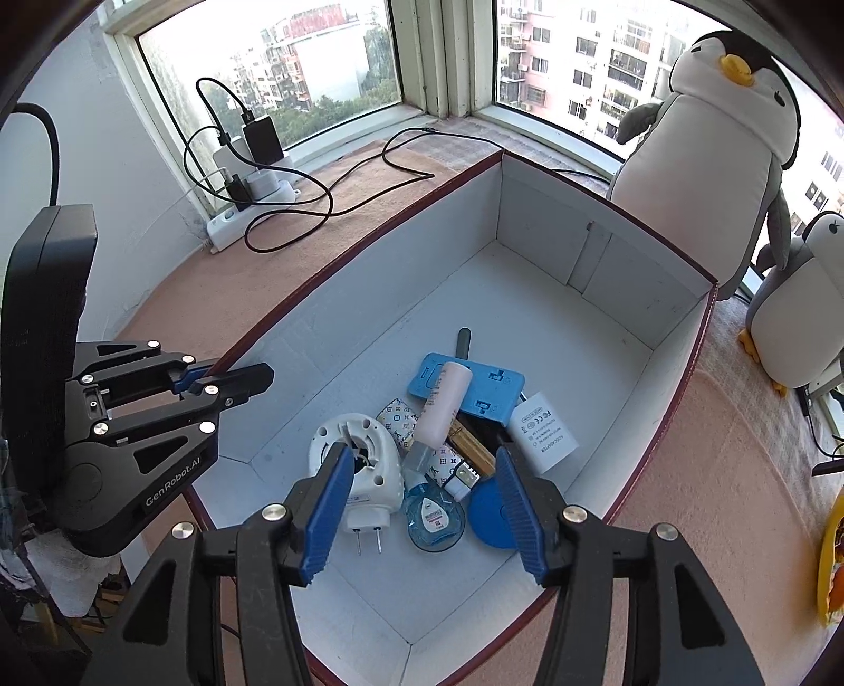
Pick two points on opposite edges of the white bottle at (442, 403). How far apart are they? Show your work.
Physical span ≈ 7.3 cm
Endpoints: (413, 470), (460, 364)
Span in the image = √((460 − 413)² + (470 − 364)²) = 116 px
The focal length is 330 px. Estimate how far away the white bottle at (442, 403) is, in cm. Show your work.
Depth = focal length × physical span / span in the image = 330 × 7.3 / 116 = 20.8 cm
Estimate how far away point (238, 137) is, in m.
0.279
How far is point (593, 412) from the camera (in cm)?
22.0
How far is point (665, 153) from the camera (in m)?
0.186
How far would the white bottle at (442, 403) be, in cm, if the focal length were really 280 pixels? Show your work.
Depth = focal length × physical span / span in the image = 280 × 7.3 / 116 = 17.6 cm
